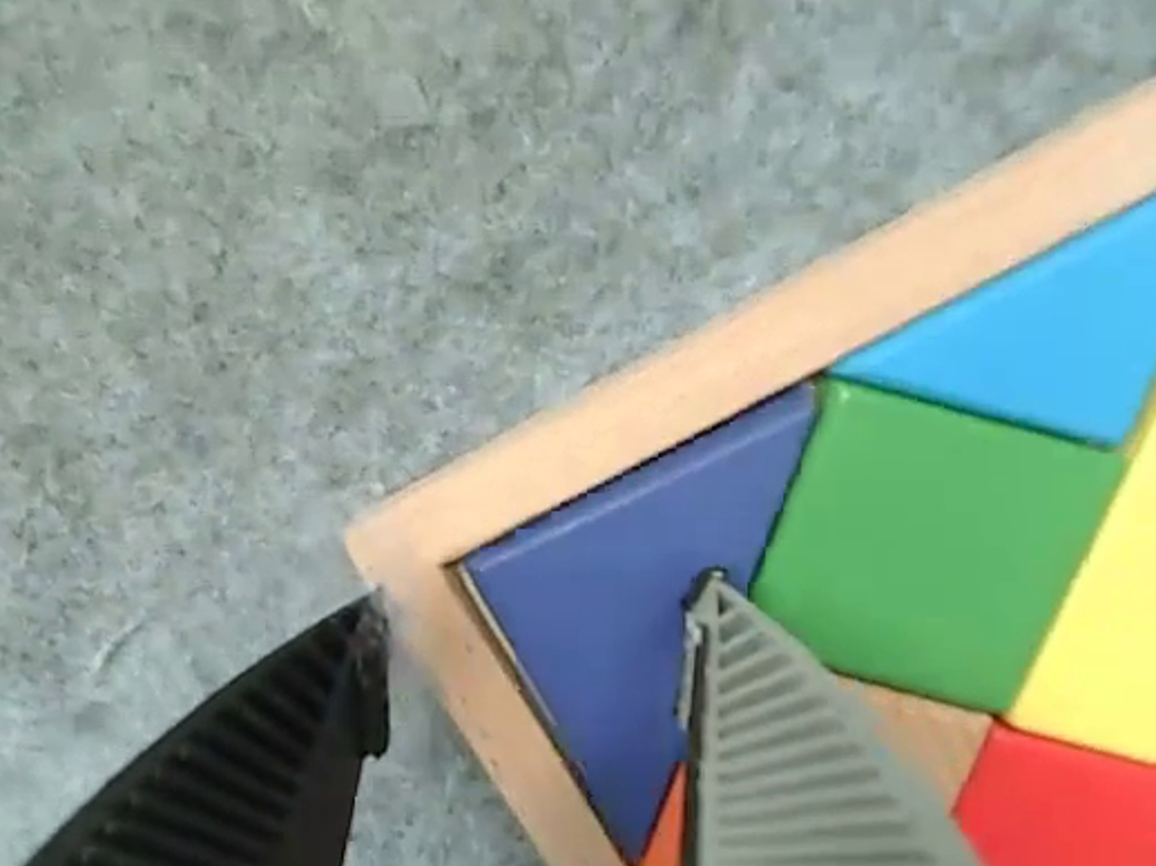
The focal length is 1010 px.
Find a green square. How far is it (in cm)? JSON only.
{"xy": [927, 547], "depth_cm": 12.1}
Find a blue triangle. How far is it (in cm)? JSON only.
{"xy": [1047, 347], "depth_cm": 11.3}
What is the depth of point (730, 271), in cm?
12.3
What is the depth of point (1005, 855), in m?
0.131
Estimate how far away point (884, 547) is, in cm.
12.1
